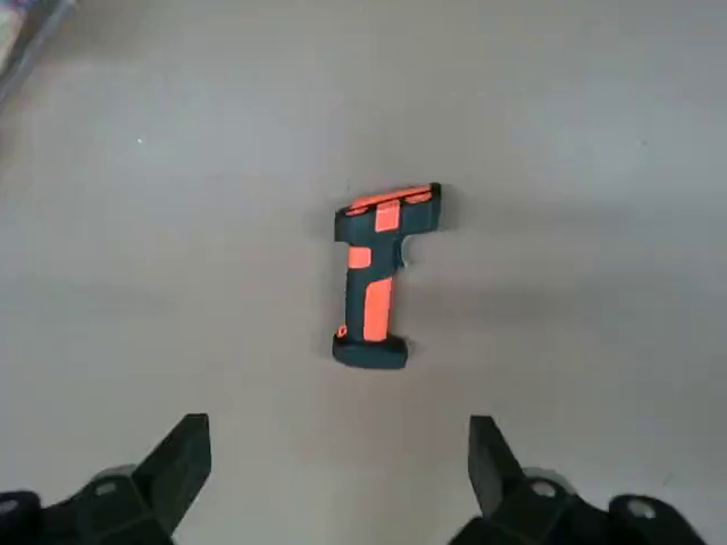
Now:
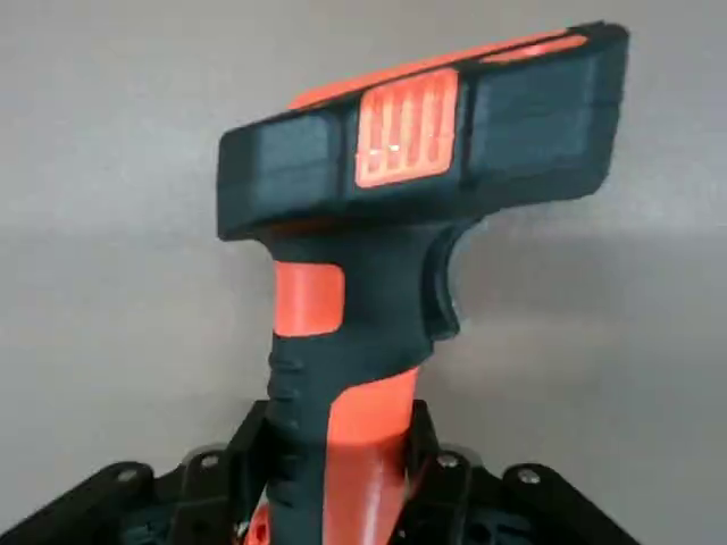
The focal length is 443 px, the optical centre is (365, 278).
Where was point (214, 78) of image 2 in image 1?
[308, 168]
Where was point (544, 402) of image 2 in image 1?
[428, 285]
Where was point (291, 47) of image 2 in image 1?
[337, 157]
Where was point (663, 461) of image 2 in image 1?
[471, 306]
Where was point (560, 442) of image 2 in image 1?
[434, 299]
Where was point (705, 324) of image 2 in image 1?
[485, 256]
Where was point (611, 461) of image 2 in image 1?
[453, 306]
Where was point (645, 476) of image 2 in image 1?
[465, 312]
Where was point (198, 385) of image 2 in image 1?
[302, 279]
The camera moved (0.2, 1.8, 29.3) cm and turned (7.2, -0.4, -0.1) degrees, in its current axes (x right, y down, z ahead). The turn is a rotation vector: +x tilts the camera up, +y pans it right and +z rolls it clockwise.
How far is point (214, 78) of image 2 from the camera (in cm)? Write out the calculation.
In image 1: (308, 168)
Lens distortion: small
Corrected for the turn = (308, 168) rotated by (-7.2, 0.4, 0.1) degrees = (313, 226)
Parallax in y = 226 - 78 = 148 px
Pixels from centre = 226 - 278 = -52 px
Depth = (focal length * move down - pixels from centre * move ahead) / parallax = (443 * 1.8 - (-52) * 29.3) / 148 = (797.4 - (-1523.6)) / 148 = 2321 / 148 = 15.7 cm
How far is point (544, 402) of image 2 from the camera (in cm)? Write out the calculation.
In image 1: (428, 285)
Lens distortion: small
Corrected for the turn = (428, 285) rotated by (-7.2, 0.4, 0.1) degrees = (432, 341)
Parallax in x = 432 - 544 = -112 px
Pixels from centre = 432 - 365 = 67 px
Depth = (focal length * move right - pixels from centre * move ahead) / parallax = (443 * 0.2 - 67 * 29.3) / (-112) = (88.6 - 1963.1) / (-112) = -1874.5 / (-112) = 16.7 cm
